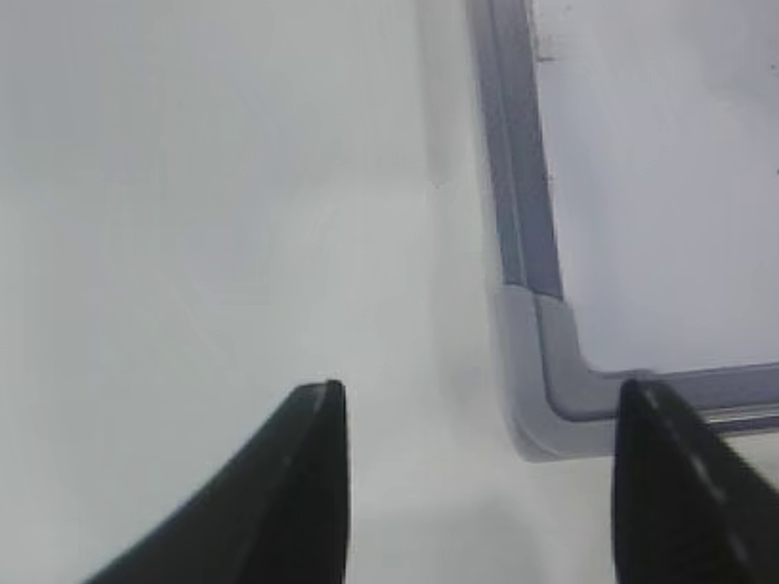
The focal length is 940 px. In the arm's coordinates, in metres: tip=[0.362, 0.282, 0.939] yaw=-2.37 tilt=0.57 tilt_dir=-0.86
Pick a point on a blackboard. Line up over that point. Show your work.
Blackboard: at (533, 369)
Spot straight below the gripper: (454, 433)
Offset right in the picture ≈ 0.021 m
Offset up in the picture ≈ 0.017 m
Picture right, in the arm's axes = (cos(yaw), sin(yaw)) = (cos(-2.37), sin(-2.37)) = (-0.717, -0.697)
Picture up, in the arm's axes = (-sin(yaw), cos(yaw)) = (0.697, -0.717)
Move = offset right × picture right + offset up × picture up = 0.021 × (-0.717, -0.697) + 0.017 × (0.697, -0.717) = (-0.003, -0.027) m
New position = tip + move = (0.362, 0.282) + (-0.003, -0.027) = (0.359, 0.255) m
Distance to move = √((-0.003)² + (-0.027)²) = 0.027 m
Lined up before the move (within 0.02 m)? 0.027 ≥ 0.02, so no
